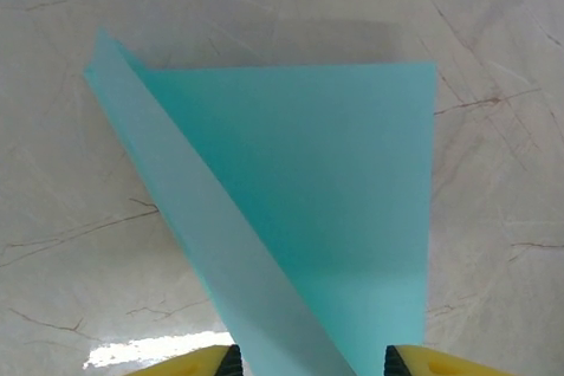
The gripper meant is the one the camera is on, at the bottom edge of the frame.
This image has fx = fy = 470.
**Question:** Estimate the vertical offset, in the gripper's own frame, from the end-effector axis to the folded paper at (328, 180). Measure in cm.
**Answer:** Roughly 2.1 cm up.

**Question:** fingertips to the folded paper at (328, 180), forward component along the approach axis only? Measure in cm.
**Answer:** 4.4 cm in the pointing direction.

